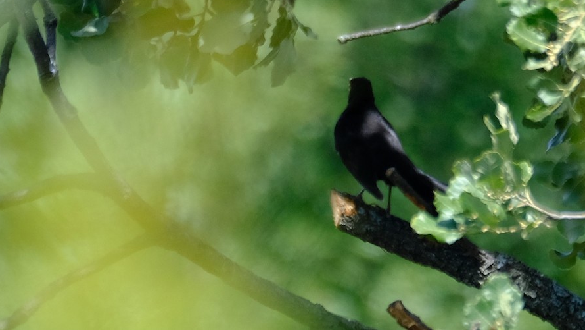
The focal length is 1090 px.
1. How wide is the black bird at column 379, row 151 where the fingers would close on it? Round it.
7cm
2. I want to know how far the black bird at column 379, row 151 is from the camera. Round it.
127cm
